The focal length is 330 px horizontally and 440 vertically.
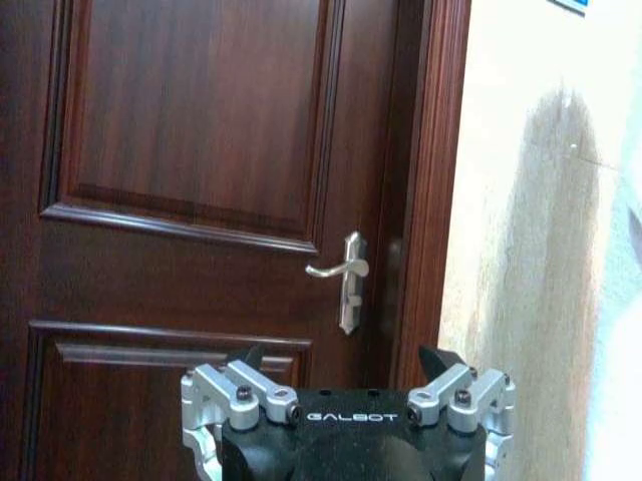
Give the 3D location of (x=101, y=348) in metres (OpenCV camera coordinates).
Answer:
(-0.348, 0.121, 0.497)

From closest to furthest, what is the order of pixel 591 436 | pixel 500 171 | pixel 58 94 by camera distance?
pixel 58 94
pixel 500 171
pixel 591 436

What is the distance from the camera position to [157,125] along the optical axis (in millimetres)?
513

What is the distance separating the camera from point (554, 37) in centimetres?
59.3

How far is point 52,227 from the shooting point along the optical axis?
1.564 ft

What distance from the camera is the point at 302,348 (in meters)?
0.575

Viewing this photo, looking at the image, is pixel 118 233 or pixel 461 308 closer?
pixel 118 233

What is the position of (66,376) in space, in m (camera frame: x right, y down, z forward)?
(-0.395, 0.151, 0.488)

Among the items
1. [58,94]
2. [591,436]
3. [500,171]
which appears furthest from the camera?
[591,436]

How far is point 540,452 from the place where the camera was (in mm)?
615

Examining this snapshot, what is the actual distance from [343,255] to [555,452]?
0.504m

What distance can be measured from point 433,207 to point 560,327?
327 millimetres

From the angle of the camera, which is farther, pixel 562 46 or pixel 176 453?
pixel 562 46

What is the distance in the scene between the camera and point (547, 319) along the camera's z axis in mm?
609

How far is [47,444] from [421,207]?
0.642 metres

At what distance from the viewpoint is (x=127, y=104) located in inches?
19.78

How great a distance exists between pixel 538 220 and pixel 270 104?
0.513 m

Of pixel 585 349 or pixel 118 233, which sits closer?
pixel 118 233

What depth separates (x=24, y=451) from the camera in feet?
1.573

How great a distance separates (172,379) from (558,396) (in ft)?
2.323

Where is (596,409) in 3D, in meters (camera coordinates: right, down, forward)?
(0.542, 0.248, 0.646)

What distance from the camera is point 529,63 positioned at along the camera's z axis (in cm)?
58.2

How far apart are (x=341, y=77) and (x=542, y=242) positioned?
0.438 metres
